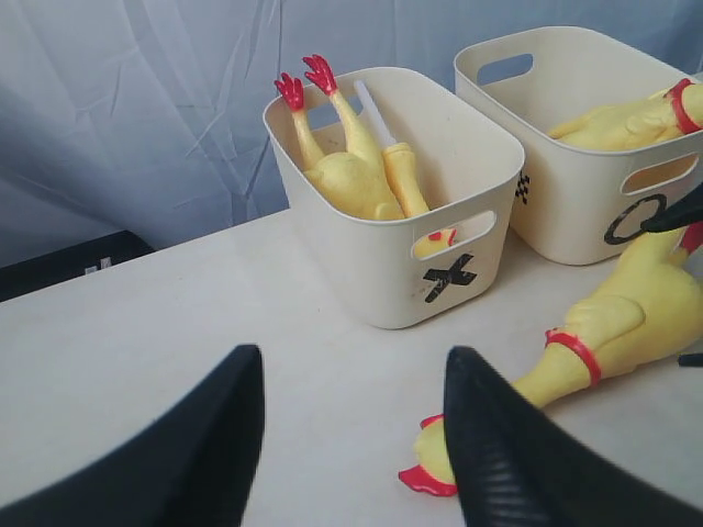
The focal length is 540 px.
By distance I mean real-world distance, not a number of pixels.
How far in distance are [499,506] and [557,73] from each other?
67.9 centimetres

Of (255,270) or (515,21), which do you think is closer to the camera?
(255,270)

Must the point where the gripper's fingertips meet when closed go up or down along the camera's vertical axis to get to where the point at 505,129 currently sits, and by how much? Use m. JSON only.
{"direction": "up", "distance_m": 0.137}

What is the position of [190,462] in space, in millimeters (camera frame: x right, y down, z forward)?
(-21, 30, 73)

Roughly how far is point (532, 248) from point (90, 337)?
0.46m

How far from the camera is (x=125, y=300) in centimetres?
57.8

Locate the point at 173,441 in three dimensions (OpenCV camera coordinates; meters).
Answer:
(-0.025, 0.029, 0.078)

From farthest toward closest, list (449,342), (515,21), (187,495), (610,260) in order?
(515,21), (610,260), (449,342), (187,495)

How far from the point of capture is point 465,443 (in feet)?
0.33

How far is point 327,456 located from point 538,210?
30.5 centimetres

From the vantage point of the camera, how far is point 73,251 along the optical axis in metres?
0.90

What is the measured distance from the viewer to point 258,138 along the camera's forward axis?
0.77m

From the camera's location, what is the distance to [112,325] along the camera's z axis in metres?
0.55

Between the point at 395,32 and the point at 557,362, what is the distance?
0.50 m

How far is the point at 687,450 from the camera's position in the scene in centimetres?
40.6

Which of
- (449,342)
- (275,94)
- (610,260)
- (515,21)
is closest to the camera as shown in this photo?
(449,342)

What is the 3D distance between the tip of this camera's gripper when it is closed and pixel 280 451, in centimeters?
35.0

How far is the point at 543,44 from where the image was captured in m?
0.66

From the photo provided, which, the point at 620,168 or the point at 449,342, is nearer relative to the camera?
the point at 620,168

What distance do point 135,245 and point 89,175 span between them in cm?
18.3

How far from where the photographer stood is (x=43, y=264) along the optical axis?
890mm

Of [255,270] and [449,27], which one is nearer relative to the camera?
[255,270]

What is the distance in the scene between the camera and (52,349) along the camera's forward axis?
53.6 cm

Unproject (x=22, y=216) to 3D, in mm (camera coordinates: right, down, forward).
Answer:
(-480, -32, 799)

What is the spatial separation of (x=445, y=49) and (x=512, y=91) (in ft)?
0.50

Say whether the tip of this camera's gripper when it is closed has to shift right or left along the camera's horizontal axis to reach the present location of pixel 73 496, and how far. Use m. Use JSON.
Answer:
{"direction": "left", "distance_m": 0.034}

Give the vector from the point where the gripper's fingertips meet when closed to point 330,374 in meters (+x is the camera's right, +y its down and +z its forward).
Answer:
(-0.020, 0.090, 0.366)
